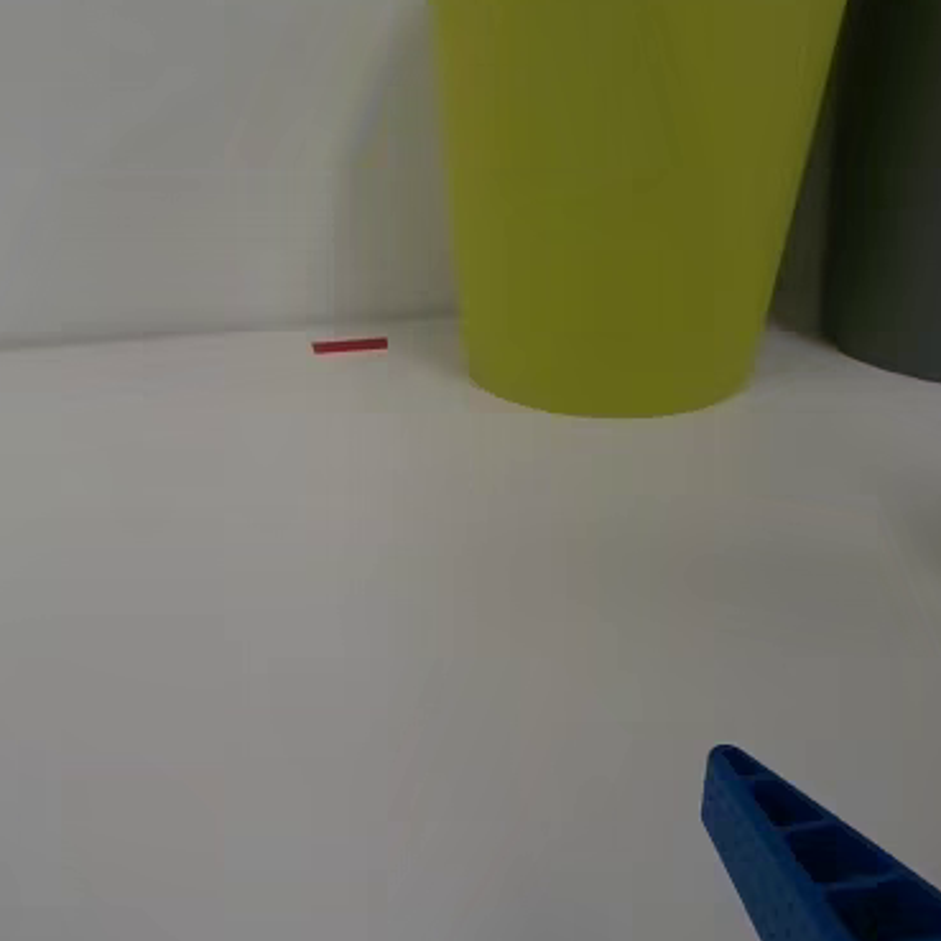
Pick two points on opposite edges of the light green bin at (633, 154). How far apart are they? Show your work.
Actual span ≈ 17.4 cm
Edges: (444, 171), (812, 142)
Span in pixels = √((812 − 444)² + (171 − 142)²) = 369 px
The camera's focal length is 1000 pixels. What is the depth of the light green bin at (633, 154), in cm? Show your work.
Depth = focal length × actual span ÷ span in pixels = 1000 × 17.4 ÷ 369 = 47.2 cm
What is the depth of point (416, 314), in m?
0.66
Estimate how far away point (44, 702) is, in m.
0.34
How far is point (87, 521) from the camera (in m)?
0.45
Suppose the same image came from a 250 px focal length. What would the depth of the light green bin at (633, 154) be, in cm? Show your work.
Depth = focal length × actual span ÷ span in pixels = 250 × 17.4 ÷ 369 = 11.8 cm
